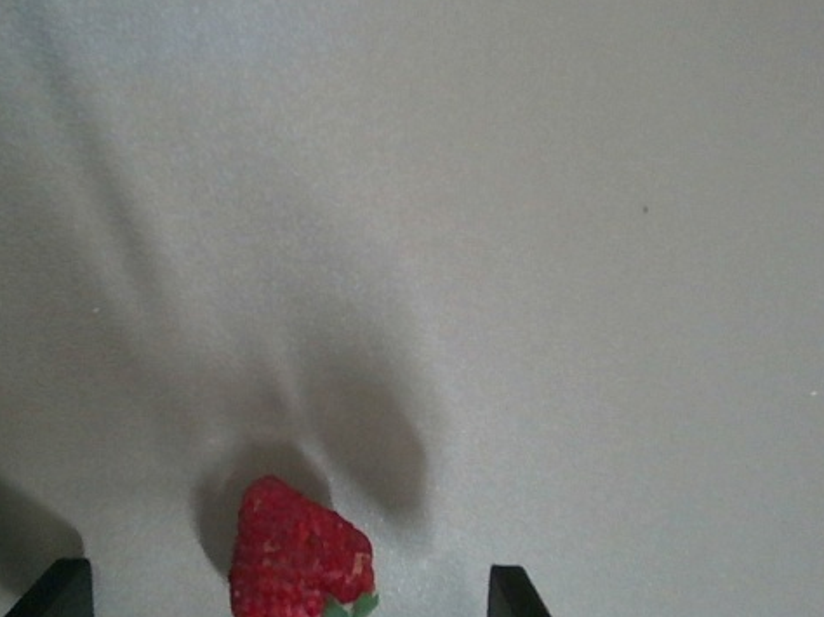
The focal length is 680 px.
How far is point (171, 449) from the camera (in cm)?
14.7
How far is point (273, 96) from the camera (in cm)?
13.7
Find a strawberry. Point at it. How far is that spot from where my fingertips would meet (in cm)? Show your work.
Where the fingertips would meet: at (291, 602), depth ≈ 16.4 cm
Strawberry: at (301, 567), depth ≈ 13.3 cm
Ahead = object depth − fingertip depth = 13.3 − 16.4 = -3.1 cm
Right of the fingertips ≈ 0.4 cm
Down from the fingertips ≈ -1.9 cm
Distance = √(ahead² + right² + down²) = √((-3.1)² + 0.4² + (-1.9)²) = 3.7 cm
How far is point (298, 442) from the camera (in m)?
0.15
